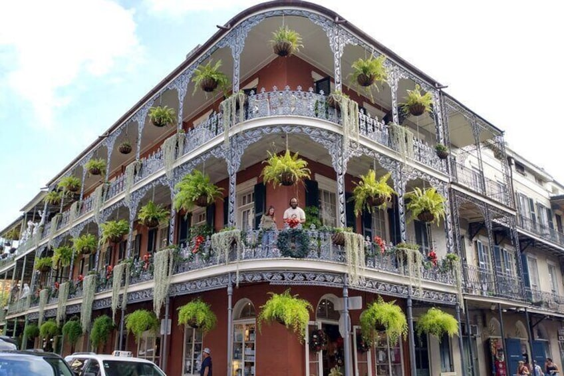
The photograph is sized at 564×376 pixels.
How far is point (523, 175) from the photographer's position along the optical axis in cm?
2431

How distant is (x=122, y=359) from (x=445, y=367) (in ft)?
35.6

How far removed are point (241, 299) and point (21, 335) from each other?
67.3ft

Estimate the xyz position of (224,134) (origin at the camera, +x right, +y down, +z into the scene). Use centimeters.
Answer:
(-150, -139, 1241)

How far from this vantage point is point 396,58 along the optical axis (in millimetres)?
14633

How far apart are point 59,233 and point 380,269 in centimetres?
1688

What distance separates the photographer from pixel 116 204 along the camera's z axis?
17766 mm

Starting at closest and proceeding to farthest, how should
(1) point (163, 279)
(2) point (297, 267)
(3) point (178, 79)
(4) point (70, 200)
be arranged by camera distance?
(2) point (297, 267) < (1) point (163, 279) < (3) point (178, 79) < (4) point (70, 200)

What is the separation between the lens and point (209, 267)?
11.7m

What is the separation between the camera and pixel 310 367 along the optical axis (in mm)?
11922

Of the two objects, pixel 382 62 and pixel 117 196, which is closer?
pixel 382 62

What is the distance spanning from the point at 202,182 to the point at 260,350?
470cm

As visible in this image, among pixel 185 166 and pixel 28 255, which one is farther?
pixel 28 255

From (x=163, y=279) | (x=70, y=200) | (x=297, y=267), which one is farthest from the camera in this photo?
(x=70, y=200)

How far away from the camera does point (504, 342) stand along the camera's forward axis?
51.2 feet

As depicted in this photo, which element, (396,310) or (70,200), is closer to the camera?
(396,310)

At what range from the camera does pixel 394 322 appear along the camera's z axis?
1123 centimetres

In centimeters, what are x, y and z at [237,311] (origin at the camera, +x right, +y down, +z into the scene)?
(-125, 343, 1325)

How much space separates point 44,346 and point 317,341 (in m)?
17.5

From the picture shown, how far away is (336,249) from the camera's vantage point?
36.1 ft

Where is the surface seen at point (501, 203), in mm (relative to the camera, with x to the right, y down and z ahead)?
(8031, 585, 17422)

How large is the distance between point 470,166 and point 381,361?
10.3m

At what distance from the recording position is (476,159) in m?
21.1
